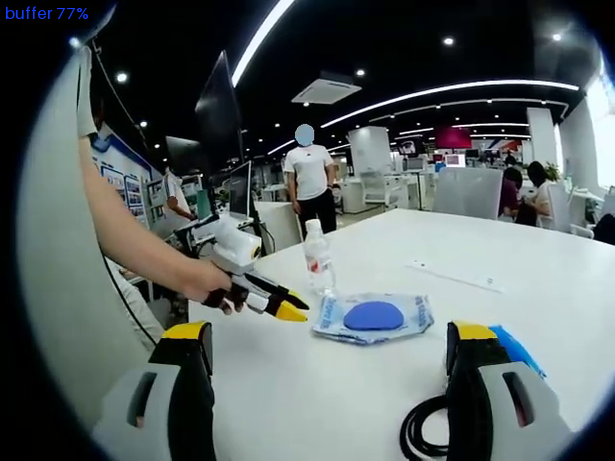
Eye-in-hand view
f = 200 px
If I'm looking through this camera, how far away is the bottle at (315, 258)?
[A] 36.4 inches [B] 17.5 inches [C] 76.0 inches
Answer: B
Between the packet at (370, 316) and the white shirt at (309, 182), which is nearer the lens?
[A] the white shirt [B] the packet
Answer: B
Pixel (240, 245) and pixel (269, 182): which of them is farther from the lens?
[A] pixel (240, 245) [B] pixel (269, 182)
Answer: B
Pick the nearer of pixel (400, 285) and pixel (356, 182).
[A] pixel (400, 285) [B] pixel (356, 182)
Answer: A
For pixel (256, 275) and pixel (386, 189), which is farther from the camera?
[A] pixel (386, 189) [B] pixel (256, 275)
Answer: A
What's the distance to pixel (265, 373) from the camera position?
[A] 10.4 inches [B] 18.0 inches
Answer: A
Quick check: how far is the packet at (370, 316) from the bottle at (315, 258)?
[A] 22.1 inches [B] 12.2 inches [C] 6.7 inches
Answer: C
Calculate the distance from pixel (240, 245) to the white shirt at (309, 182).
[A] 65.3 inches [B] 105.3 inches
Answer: A
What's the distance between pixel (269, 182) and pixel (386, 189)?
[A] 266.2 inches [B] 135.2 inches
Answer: B
